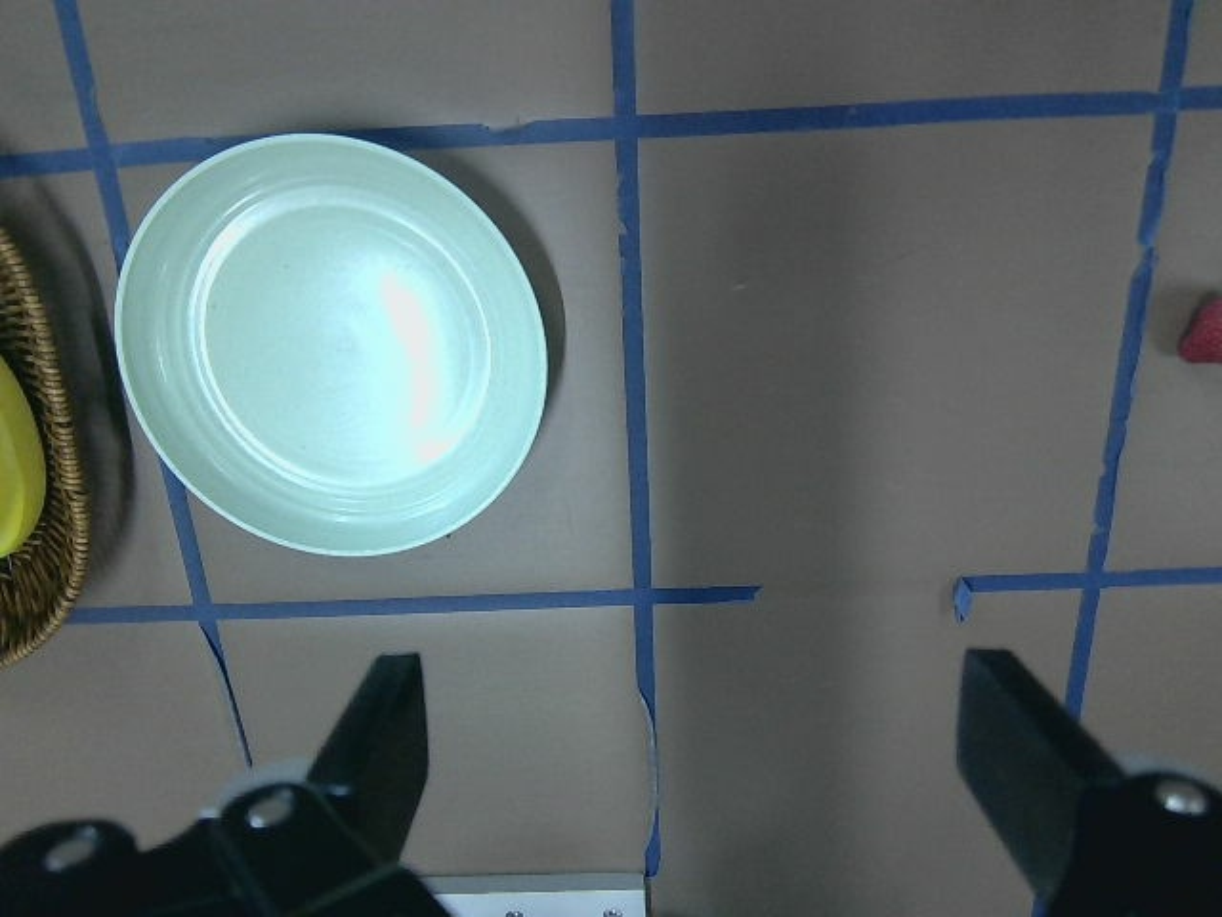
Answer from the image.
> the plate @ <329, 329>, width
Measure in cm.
~19.5 centimetres
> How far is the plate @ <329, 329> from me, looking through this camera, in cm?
~42.1 centimetres
